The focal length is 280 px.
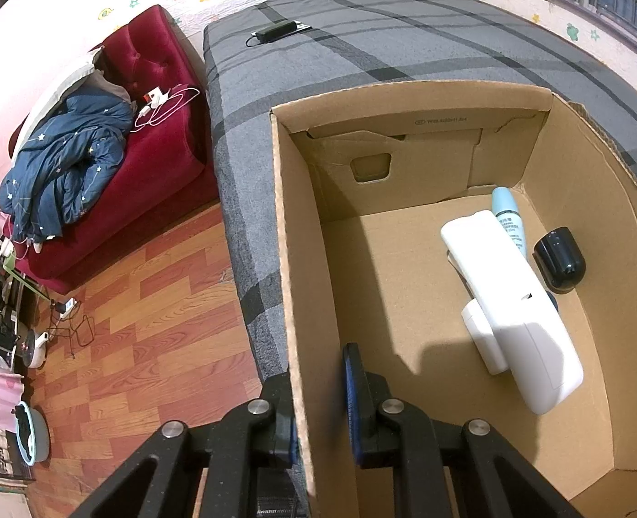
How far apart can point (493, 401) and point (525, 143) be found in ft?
0.671

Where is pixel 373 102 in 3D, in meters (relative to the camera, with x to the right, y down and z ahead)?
(0.033, -0.095, 0.149)

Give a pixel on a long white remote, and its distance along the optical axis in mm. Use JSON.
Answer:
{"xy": [511, 311], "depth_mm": 129}

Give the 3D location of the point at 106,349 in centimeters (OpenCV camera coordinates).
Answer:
(-93.9, 37.8, 93.1)

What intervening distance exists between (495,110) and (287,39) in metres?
0.687

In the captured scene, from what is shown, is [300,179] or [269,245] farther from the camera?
[269,245]

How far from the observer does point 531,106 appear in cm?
14.1

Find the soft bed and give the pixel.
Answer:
[419, 41]

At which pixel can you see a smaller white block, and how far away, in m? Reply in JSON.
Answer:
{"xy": [483, 339], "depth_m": 0.146}

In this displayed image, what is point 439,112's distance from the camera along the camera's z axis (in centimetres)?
15.5

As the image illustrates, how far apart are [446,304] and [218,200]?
111.5 cm

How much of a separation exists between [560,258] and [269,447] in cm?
21.9

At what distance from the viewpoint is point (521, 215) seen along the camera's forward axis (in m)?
0.207

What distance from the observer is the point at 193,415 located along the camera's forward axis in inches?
29.28

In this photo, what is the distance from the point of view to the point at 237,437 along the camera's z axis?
0.197ft

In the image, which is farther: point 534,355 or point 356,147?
point 356,147

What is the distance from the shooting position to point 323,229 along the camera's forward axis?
233mm

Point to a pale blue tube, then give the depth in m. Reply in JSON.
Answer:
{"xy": [506, 220], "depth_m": 0.181}

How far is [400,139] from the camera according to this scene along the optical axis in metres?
0.177

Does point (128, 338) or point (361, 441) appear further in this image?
point (128, 338)

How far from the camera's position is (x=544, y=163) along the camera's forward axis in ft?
0.574
